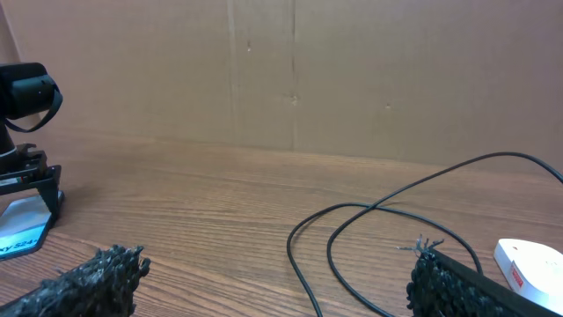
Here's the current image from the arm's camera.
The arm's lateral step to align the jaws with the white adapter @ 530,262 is 0.267 m to the right.
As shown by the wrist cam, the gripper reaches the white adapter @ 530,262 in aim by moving down.
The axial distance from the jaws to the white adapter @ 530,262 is 0.158 m.
